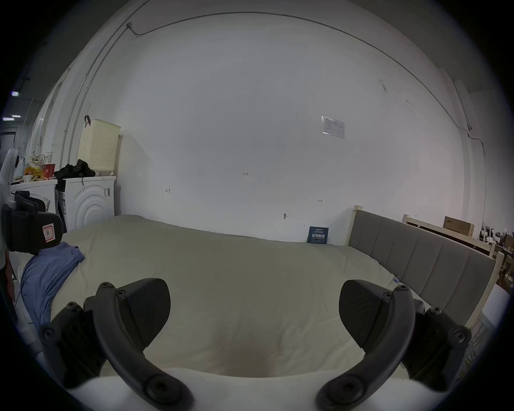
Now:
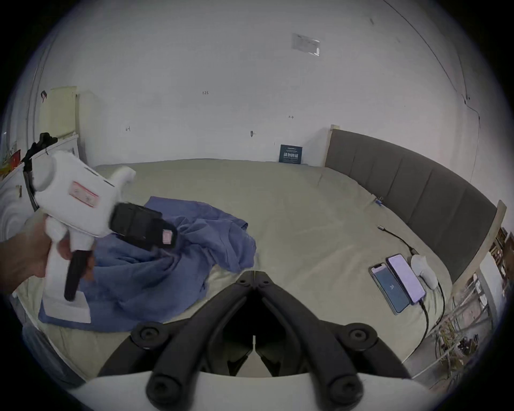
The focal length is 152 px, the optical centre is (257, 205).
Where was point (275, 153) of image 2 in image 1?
[304, 234]
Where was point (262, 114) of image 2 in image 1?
[295, 198]
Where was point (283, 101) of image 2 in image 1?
[313, 186]
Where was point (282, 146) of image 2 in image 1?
[311, 228]
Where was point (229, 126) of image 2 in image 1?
[265, 207]
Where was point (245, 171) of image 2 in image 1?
[281, 255]
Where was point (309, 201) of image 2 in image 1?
[340, 289]
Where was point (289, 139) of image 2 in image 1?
[317, 220]
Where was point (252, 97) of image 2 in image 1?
[287, 181]
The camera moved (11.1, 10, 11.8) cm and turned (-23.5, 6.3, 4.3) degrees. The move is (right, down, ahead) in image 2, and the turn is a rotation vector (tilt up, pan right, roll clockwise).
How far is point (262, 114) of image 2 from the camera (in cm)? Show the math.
Match in image 1: (295, 198)
Lens distortion: too large to triangulate
Depth ≈ 92.8 cm
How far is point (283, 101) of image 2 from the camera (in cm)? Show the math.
Match in image 1: (313, 186)
Lens distortion: too large to triangulate
Depth ≈ 89.4 cm
